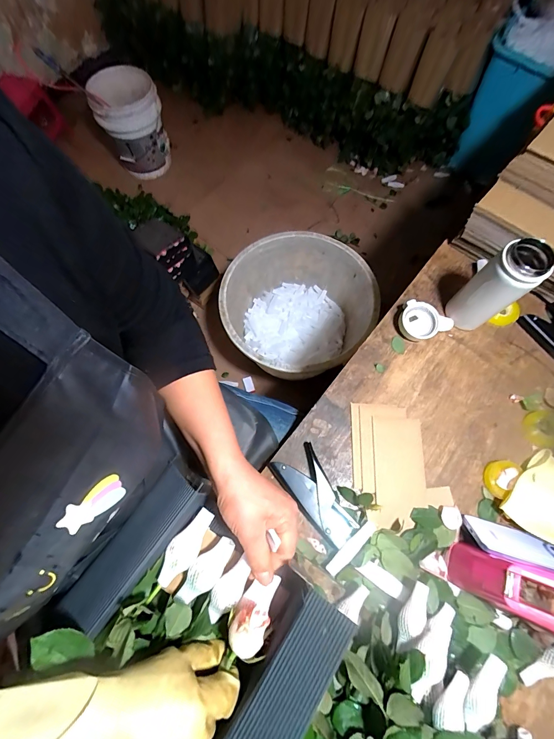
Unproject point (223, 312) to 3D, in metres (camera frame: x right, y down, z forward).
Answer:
(-0.182, -0.193, 1.103)

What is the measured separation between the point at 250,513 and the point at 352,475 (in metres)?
0.243

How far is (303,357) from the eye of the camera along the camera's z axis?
129.5 centimetres

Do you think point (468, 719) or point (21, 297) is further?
point (468, 719)

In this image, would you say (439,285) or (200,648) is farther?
(439,285)

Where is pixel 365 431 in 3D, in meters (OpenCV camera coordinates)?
(0.147, 0.103, 0.541)

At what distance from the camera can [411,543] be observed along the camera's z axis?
1.566 ft

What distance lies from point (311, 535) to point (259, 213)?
1886 millimetres

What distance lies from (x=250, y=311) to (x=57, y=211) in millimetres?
1193

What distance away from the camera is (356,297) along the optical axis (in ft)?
3.990

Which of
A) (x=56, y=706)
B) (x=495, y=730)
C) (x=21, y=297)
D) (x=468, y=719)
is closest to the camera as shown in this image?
(x=21, y=297)

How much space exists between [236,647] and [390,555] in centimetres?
27.0

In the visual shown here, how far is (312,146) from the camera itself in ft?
6.443

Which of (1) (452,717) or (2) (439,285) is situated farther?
(2) (439,285)

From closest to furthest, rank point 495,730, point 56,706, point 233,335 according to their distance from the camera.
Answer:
point 56,706 < point 495,730 < point 233,335

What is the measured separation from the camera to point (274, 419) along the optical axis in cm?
57.5

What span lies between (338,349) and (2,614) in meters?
1.242

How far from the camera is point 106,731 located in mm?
240

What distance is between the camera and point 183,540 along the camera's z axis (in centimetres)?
35.7

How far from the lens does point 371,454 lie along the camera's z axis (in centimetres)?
52.8

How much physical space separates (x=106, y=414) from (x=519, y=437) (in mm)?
607

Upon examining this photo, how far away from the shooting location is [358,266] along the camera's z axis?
1.118 metres

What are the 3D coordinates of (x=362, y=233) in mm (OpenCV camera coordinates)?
(466, -740, 1764)
